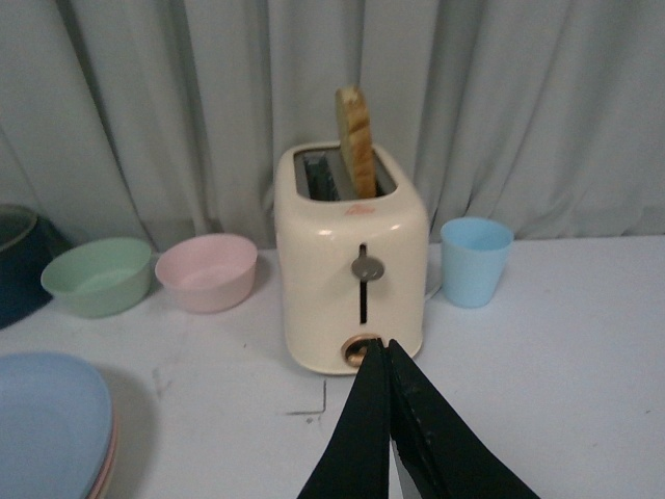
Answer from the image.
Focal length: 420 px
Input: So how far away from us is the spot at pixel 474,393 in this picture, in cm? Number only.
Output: 37.3
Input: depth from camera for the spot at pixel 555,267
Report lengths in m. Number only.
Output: 0.542
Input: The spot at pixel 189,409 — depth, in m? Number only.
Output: 0.366
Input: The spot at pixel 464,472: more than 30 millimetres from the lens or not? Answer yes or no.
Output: yes
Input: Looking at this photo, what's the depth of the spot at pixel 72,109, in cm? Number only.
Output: 44.9
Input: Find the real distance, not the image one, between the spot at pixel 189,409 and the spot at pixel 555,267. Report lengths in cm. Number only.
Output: 47.1
